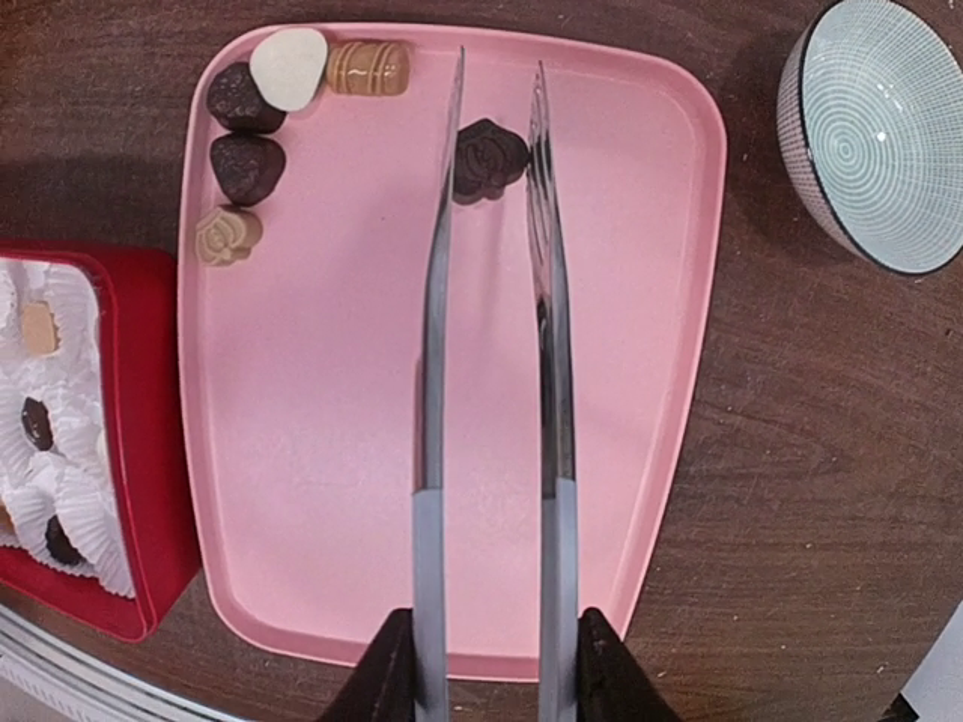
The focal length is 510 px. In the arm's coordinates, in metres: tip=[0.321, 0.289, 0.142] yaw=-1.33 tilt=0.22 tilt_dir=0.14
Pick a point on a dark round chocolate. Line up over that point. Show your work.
Dark round chocolate: pixel (238, 106)
Spot straight below the gripper: (488, 428)
Gap right in the picture: about -0.095 m
Gap up in the picture: about 0.139 m
Picture right, in the arm's axes = (cos(yaw), sin(yaw)) = (cos(-1.33), sin(-1.33)) = (0.238, -0.971)
Picture up, in the arm's axes = (-sin(yaw), cos(yaw)) = (0.971, 0.238)
Move = gap right * picture right + gap up * picture up = -0.095 * (0.238, -0.971) + 0.139 * (0.971, 0.238) = (0.112, 0.125) m
New position = tip + move = (0.321, 0.289) + (0.112, 0.125) = (0.433, 0.414) m
Length of the move = sqrt(0.112^2 + 0.125^2) = 0.168 m
Lined up before the move (within 0.02 m)? 0.168 >= 0.02, so no
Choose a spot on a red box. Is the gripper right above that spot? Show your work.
Red box: pixel (136, 279)
Spot straight below the gripper: (488, 428)
Gap right in the picture: about -0.138 m
Gap up in the picture: about 0.073 m
Picture right, in the arm's axes = (cos(yaw), sin(yaw)) = (cos(-1.33), sin(-1.33)) = (0.238, -0.971)
Picture up, in the arm's axes = (-sin(yaw), cos(yaw)) = (0.971, 0.238)
Move = gap right * picture right + gap up * picture up = -0.138 * (0.238, -0.971) + 0.073 * (0.971, 0.238) = (0.038, 0.151) m
New position = tip + move = (0.321, 0.289) + (0.038, 0.151) = (0.359, 0.440) m
Length of the move = sqrt(0.038^2 + 0.151^2) = 0.156 m
Lined up (within 0.02 m)? 0.156 >= 0.02, so no
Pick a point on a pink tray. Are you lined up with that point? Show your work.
Pink tray: pixel (298, 334)
Spot straight below the gripper: (488, 428)
Gap right in the picture: about -0.079 m
Gap up in the picture: about 0.043 m
Picture right, in the arm's axes = (cos(yaw), sin(yaw)) = (cos(-1.33), sin(-1.33)) = (0.238, -0.971)
Picture up, in the arm's axes = (-sin(yaw), cos(yaw)) = (0.971, 0.238)
Move = gap right * picture right + gap up * picture up = -0.079 * (0.238, -0.971) + 0.043 * (0.971, 0.238) = (0.023, 0.087) m
New position = tip + move = (0.321, 0.289) + (0.023, 0.087) = (0.344, 0.376) m
Length of the move = sqrt(0.023^2 + 0.087^2) = 0.090 m
Lined up (within 0.02 m)? 0.090 >= 0.02, so no
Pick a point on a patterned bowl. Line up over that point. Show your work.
Patterned bowl: pixel (870, 89)
Spot straight below the gripper: (488, 428)
Gap right in the picture: about 0.177 m
Gap up in the picture: about 0.155 m
Picture right, in the arm's axes = (cos(yaw), sin(yaw)) = (cos(-1.33), sin(-1.33)) = (0.238, -0.971)
Picture up, in the arm's axes = (-sin(yaw), cos(yaw)) = (0.971, 0.238)
Move = gap right * picture right + gap up * picture up = 0.177 * (0.238, -0.971) + 0.155 * (0.971, 0.238) = (0.193, -0.135) m
New position = tip + move = (0.321, 0.289) + (0.193, -0.135) = (0.514, 0.154) m
Length of the move = sqrt(0.193^2 + (-0.135)^2) = 0.236 m
Lined up before the move (within 0.02 m)? 0.236 >= 0.02, so no
